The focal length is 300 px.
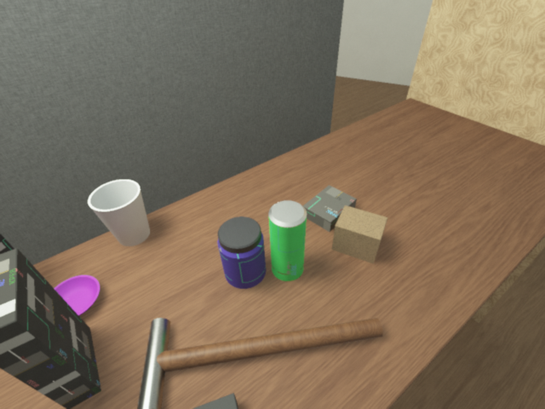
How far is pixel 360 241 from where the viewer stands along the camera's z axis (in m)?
0.494

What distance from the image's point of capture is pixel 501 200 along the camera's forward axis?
620 millimetres

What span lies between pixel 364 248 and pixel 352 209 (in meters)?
0.070

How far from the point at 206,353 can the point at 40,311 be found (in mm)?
189

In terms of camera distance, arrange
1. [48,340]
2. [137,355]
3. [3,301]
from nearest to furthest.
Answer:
[3,301]
[48,340]
[137,355]

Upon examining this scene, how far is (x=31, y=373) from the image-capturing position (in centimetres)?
30.5

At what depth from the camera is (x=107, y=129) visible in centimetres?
82.3

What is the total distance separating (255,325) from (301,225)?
0.162 meters

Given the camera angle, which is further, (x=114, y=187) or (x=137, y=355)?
(x=114, y=187)

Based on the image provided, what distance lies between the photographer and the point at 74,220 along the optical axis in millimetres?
899

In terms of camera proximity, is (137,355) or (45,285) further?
(137,355)

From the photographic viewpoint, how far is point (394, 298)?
0.465 metres

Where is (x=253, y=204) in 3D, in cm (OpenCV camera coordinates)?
(-4.0, 0.1, 63.4)

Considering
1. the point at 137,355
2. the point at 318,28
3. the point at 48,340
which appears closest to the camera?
the point at 48,340

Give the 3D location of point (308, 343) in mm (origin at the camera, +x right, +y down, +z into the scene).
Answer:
(47, 182, 398)

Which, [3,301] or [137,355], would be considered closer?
[3,301]

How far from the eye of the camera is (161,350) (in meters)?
0.395

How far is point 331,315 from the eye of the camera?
0.448 metres

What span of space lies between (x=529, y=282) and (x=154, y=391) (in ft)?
5.029

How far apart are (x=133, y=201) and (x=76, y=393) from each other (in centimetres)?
26.8

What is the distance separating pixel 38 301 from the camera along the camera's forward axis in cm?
32.0

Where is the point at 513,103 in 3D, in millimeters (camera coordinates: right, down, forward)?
(616, -258, 781)

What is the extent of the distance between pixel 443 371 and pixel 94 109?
1.342 metres
